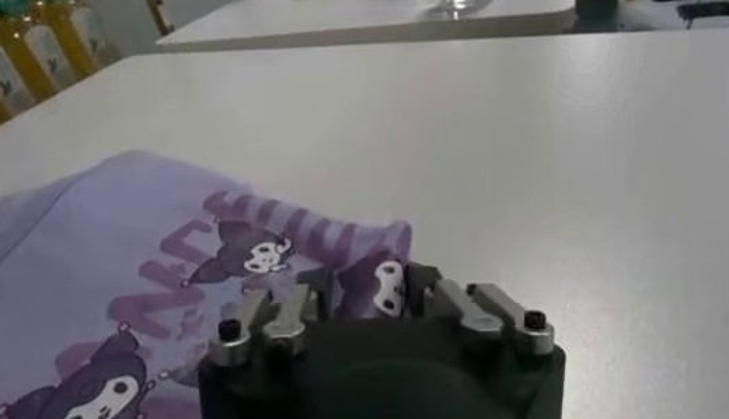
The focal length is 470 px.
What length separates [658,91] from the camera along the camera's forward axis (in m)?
0.321

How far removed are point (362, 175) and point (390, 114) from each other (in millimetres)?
84

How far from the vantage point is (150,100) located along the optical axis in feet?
1.706

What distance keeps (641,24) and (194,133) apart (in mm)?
1933

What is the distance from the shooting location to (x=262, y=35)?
0.634 metres

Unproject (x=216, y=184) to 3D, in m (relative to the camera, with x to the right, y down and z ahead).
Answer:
(-0.095, -0.016, 0.302)

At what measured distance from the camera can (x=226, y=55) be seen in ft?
1.949

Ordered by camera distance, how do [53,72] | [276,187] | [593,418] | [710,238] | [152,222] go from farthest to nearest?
1. [53,72]
2. [276,187]
3. [152,222]
4. [710,238]
5. [593,418]

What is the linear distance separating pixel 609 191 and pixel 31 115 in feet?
1.993

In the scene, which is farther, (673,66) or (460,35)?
(460,35)

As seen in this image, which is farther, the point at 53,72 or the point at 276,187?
the point at 53,72

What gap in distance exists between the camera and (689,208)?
23.0 centimetres

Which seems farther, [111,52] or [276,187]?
[111,52]

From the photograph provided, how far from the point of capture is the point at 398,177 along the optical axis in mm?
306

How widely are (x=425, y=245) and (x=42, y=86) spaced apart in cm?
71.1

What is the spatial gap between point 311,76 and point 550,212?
12.19 inches

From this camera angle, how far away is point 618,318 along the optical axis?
7.52 inches

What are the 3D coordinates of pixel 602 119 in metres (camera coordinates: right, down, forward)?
(0.161, -0.061, 0.308)

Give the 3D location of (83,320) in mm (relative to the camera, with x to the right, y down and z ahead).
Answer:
(-152, 60, 257)

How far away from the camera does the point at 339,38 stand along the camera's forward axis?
591 millimetres

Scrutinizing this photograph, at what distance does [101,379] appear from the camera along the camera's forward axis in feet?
0.714

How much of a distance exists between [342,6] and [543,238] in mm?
548

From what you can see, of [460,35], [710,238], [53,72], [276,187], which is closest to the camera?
[710,238]
